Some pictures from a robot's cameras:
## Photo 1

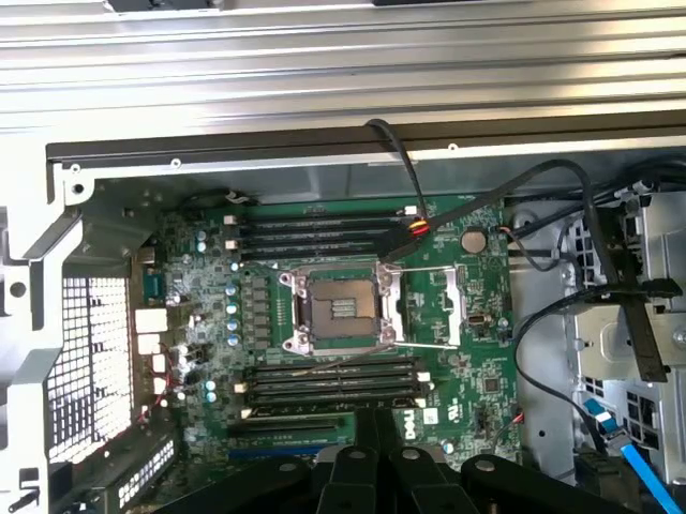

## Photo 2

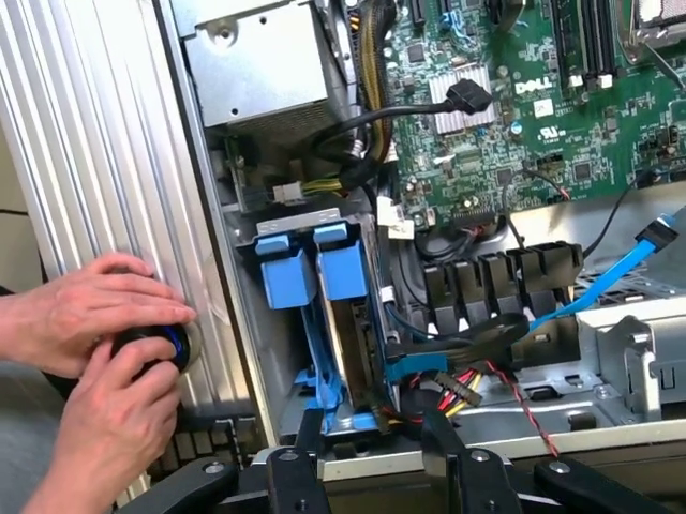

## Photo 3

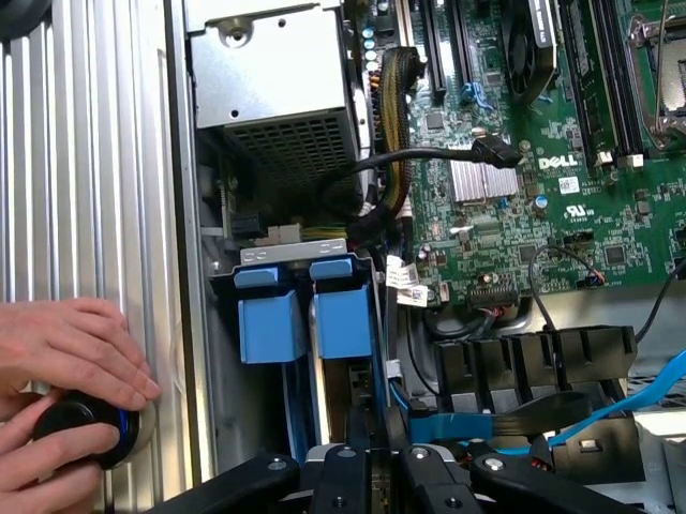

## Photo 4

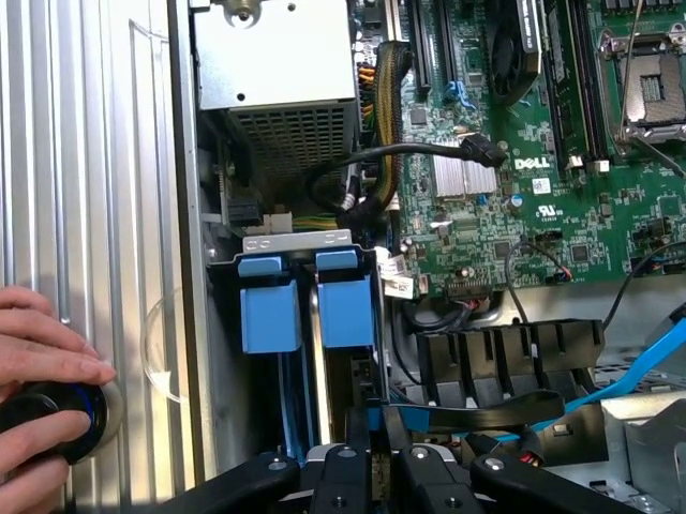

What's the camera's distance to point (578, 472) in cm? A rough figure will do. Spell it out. Twenty-two centimetres.
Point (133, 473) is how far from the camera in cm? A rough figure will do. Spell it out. Thirty-two centimetres.
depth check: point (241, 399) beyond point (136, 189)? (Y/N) N.
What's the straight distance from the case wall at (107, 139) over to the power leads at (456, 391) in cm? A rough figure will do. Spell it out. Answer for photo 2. Thirty-eight centimetres.
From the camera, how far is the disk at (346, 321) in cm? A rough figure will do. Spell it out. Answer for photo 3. Seventeen centimetres.
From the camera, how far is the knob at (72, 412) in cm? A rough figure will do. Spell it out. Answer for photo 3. Twenty-nine centimetres.
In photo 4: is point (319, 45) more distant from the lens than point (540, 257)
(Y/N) N.
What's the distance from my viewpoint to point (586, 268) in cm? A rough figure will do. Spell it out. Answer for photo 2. Thirty-five centimetres.
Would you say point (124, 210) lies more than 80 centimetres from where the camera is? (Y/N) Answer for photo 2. N.
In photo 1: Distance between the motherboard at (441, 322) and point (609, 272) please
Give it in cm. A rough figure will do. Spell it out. Thirteen centimetres.
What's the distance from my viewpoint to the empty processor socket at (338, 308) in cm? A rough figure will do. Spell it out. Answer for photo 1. Thirty-six centimetres.
